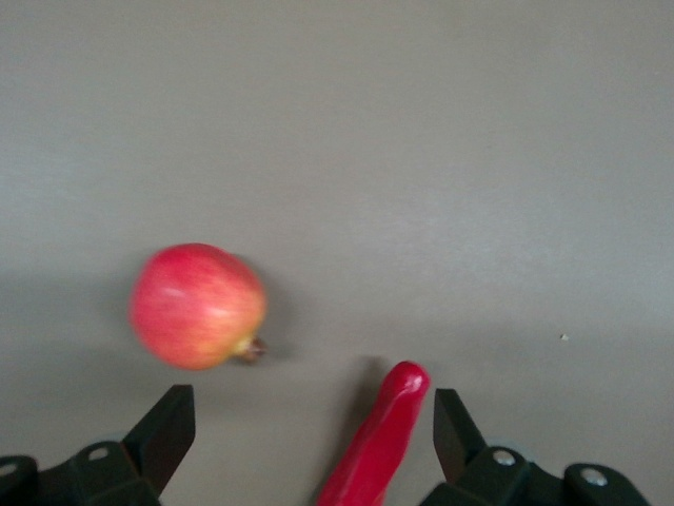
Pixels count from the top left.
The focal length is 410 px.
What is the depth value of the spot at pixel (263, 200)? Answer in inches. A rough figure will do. 12
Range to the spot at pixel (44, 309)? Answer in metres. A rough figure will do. 0.27
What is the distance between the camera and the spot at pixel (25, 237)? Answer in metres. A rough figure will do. 0.27
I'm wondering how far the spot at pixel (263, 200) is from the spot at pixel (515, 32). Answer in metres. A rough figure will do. 0.25
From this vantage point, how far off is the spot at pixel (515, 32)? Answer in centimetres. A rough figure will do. 34
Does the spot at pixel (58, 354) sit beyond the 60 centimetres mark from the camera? no
